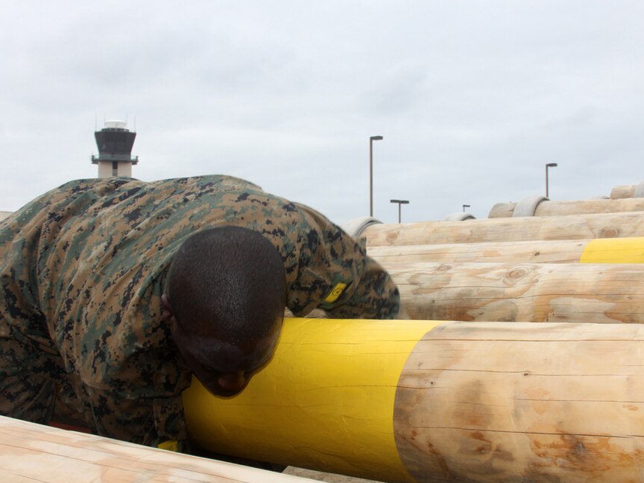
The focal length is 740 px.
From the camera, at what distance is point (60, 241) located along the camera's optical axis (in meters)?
2.29

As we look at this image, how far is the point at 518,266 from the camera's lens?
2.90 meters

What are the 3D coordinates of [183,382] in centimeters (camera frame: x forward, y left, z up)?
(198, 37, -38)

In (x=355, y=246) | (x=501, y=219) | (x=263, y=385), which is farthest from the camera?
(x=501, y=219)

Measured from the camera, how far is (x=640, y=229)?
13.1 feet

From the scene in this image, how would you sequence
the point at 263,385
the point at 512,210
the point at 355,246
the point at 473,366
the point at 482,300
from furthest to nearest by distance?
the point at 512,210 → the point at 482,300 → the point at 355,246 → the point at 263,385 → the point at 473,366

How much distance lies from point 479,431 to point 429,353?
0.22 m

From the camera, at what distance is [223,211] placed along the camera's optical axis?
1984 millimetres

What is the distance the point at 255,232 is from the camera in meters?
1.70

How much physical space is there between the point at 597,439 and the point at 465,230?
3400 mm

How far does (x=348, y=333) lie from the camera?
183 centimetres

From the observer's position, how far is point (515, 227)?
14.9 ft

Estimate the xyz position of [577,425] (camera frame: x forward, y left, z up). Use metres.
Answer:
(1.39, -0.48, -0.35)

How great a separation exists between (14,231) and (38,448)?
1.11 m

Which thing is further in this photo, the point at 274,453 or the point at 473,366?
the point at 274,453

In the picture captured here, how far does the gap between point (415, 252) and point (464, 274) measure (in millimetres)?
887

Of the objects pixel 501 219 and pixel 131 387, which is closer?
pixel 131 387

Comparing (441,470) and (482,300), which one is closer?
(441,470)

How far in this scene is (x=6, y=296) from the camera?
92.9 inches

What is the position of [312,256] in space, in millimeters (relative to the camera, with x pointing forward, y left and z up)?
(2051, 27, -42)

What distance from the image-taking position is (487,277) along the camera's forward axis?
290 centimetres

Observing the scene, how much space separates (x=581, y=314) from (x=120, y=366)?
5.08ft

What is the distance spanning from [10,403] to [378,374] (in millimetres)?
1325
